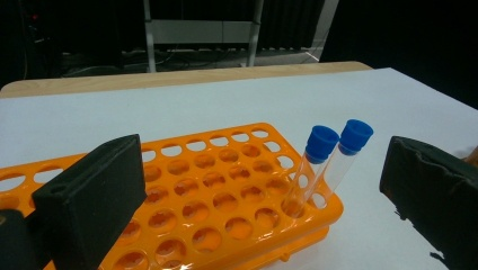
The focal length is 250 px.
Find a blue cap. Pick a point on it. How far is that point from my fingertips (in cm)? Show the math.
Where the fingertips would meet: at (260, 151), depth ≈ 11.4 cm
Blue cap: at (322, 140), depth ≈ 13.8 cm
Ahead = object depth - fingertip depth = 13.8 - 11.4 = 2.4 cm
Right of the fingertips ≈ 3.8 cm
Down from the fingertips ≈ -0.5 cm
Straight-line distance = sqrt(ahead^2 + right^2 + down^2) = sqrt(2.4^2 + 3.8^2 + (-0.5)^2) = 4.5 cm
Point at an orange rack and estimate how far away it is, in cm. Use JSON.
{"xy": [210, 223], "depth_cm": 16.3}
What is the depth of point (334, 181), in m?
0.172
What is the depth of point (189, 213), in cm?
17.2
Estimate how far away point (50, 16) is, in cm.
157.1
